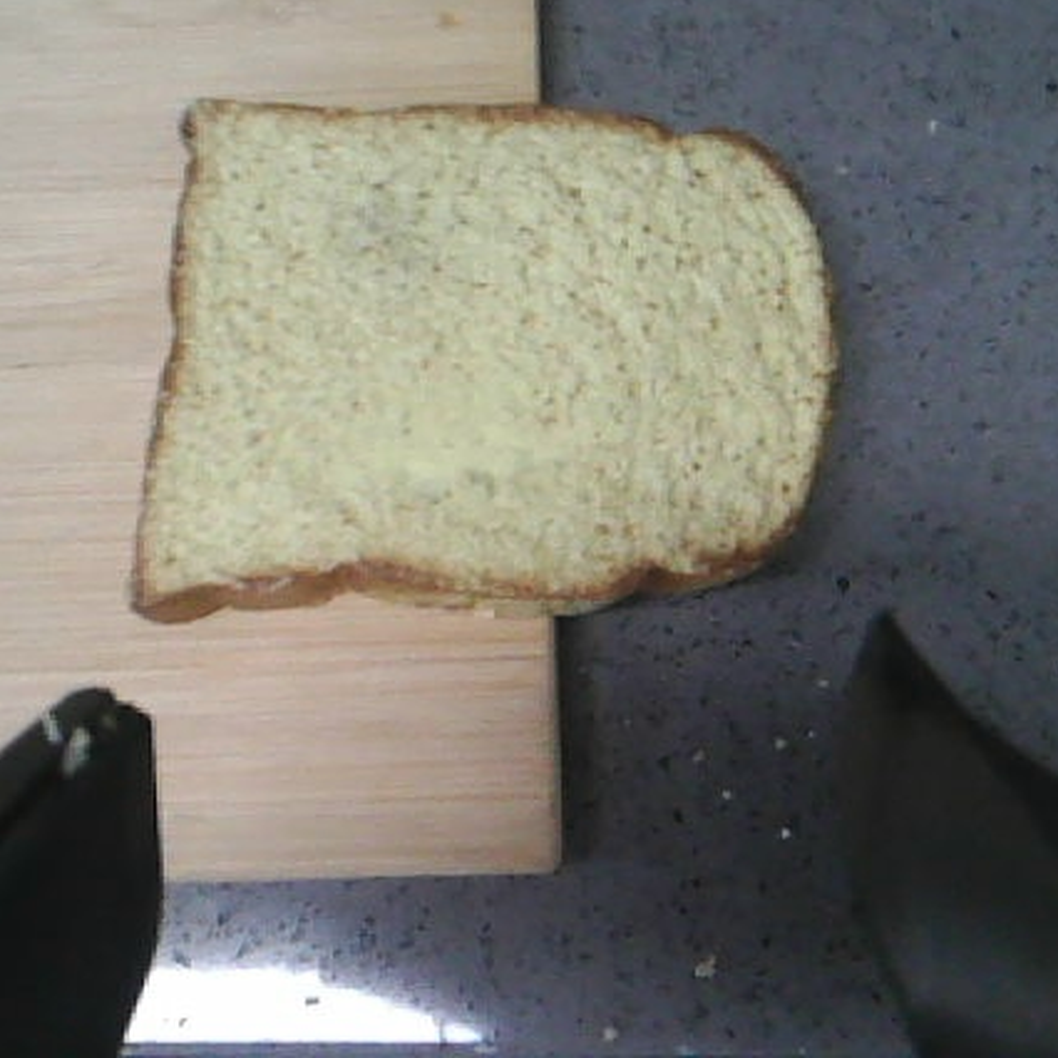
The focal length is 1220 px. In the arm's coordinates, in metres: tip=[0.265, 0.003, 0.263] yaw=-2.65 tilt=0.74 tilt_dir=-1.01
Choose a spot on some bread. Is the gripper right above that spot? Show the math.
Bread: at (505, 351)
Where the gripper would land: (540, 847)
Error right in the picture ≈ -0.003 m
Error up in the picture ≈ 0.097 m
Picture right, in the arm's axes = (cos(yaw), sin(yaw)) = (cos(-2.65), sin(-2.65)) = (-0.882, -0.472)
Picture up, in the arm's axes = (-sin(yaw), cos(yaw)) = (0.472, -0.882)
Move = error right × picture right + error up × picture up = -0.003 × (-0.882, -0.472) + 0.097 × (0.472, -0.882) = (0.048, -0.084) m
New position = tip + move = (0.265, 0.003) + (0.048, -0.084) = (0.313, -0.081) m
Distance to move = √(0.048² + (-0.084)²) = 0.097 m
Lined up (within 0.02 m)? 0.097 ≥ 0.02, so no
